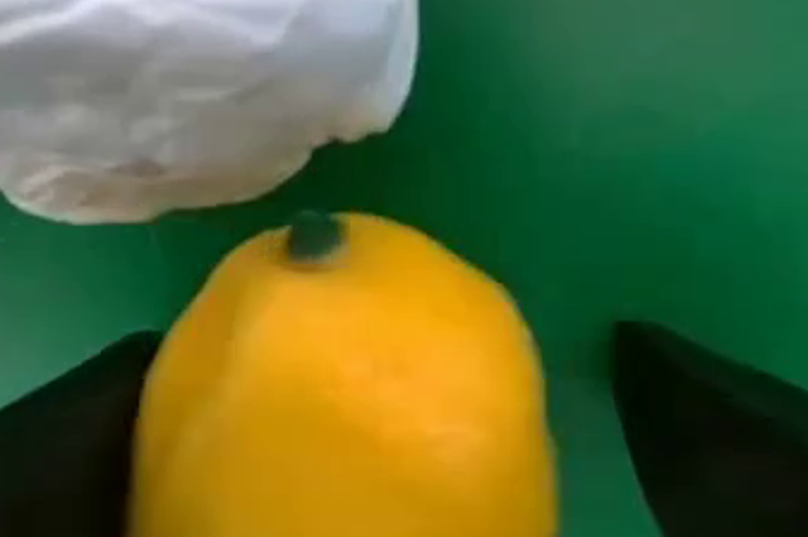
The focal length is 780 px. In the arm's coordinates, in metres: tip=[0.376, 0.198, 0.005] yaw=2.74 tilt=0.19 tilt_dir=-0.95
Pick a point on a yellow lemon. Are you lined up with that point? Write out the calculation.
Yellow lemon: pixel (341, 439)
Where the gripper would land: (385, 366)
Gap right in the picture ≈ -0.002 m
Gap up in the picture ≈ 0.011 m (measured parallel to the ground, though from here the point appears below the landing spot)
Picture right, in the arm's axes = (cos(yaw), sin(yaw)) = (cos(2.74), sin(2.74)) = (-0.920, 0.391)
Picture up, in the arm's axes = (-sin(yaw), cos(yaw)) = (-0.391, -0.920)
Move = gap right × picture right + gap up × picture up = -0.002 × (-0.920, 0.391) + 0.011 × (-0.391, -0.920) = (-0.002, -0.011) m
New position = tip + move = (0.376, 0.198) + (-0.002, -0.011) = (0.374, 0.187) m
Length of the move = √((-0.002)² + (-0.011)²) = 0.011 m
Lined up (within 0.02 m)? 0.011 < 0.02, so yes
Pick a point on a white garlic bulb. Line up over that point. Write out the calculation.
White garlic bulb: pixel (116, 1)
Where the gripper would land: (385, 366)
Gap right in the picture ≈ -0.018 m
Gap up in the picture ≈ 0.048 m
Picture right, in the arm's axes = (cos(yaw), sin(yaw)) = (cos(2.74), sin(2.74)) = (-0.920, 0.391)
Picture up, in the arm's axes = (-sin(yaw), cos(yaw)) = (-0.391, -0.920)
Move = gap right × picture right + gap up × picture up = -0.018 × (-0.920, 0.391) + 0.048 × (-0.391, -0.920) = (-0.002, -0.051) m
New position = tip + move = (0.376, 0.198) + (-0.002, -0.051) = (0.374, 0.147) m
Length of the move = √((-0.002)² + (-0.051)²) = 0.051 m
Lined up before the move (within 0.02 m)? 0.051 ≥ 0.02, so no
